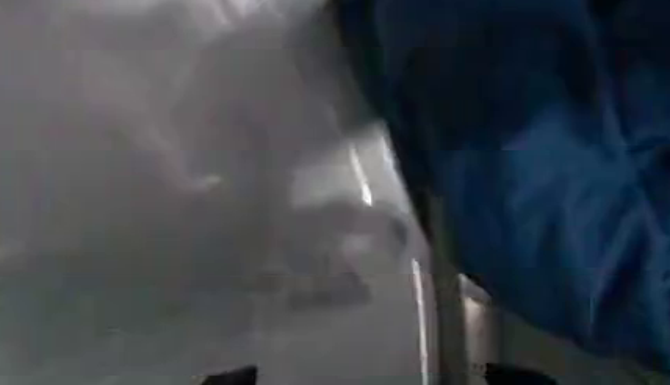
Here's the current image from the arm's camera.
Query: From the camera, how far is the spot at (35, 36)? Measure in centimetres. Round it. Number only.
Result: 17
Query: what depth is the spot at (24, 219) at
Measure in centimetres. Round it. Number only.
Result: 18
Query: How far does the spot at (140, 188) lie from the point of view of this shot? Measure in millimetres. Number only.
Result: 197
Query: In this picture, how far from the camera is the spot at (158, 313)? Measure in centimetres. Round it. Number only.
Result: 21
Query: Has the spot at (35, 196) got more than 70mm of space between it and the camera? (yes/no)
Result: yes
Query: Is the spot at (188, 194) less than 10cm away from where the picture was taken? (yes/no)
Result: no
